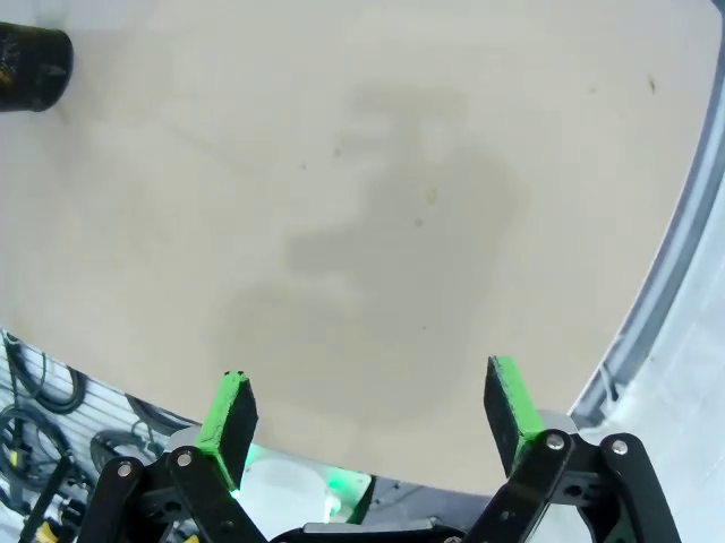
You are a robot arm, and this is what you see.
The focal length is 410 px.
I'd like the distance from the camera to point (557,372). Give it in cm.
36.3 cm.
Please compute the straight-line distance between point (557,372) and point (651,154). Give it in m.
Close to 0.225 m.
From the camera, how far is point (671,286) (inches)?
The depth is 50.1 in.
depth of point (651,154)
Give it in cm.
I'd estimate 28.9 cm.
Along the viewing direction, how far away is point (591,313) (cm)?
34.1 cm.
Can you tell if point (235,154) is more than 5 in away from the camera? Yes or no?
Yes.
